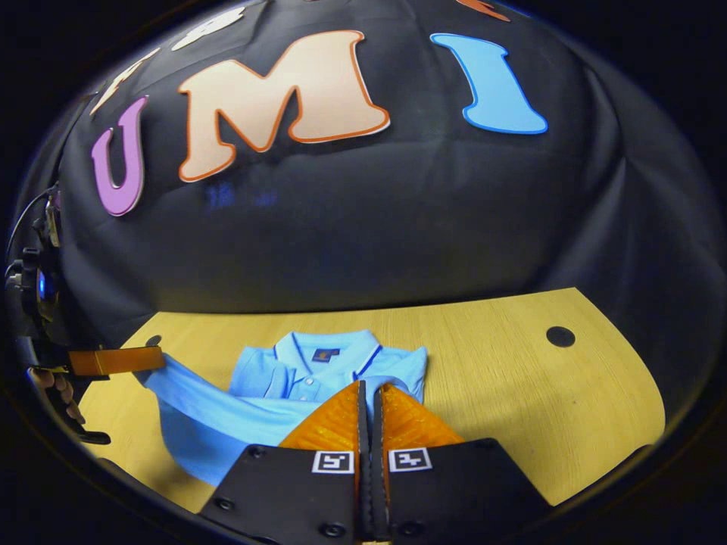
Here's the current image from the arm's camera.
Quick one: pixel x=424, y=394 or pixel x=267, y=380, which is farther out from the camera?
Answer:
pixel x=267, y=380
For this image, determine the depth of pixel x=535, y=224. (Unit: inches)
Answer:
14.2
Seen from the camera, which is farther off, pixel x=461, y=187 or pixel x=397, y=311?
Answer:
pixel x=397, y=311
Less than 6 inches from the camera: is that where pixel x=256, y=216 is? Answer yes or no.
Answer:
no
the depth at pixel x=218, y=152? (Unit: inches)
Answer:
11.5
how far between pixel x=267, y=380 and pixel x=397, y=311
(Unit: inches)
Answer:
10.1
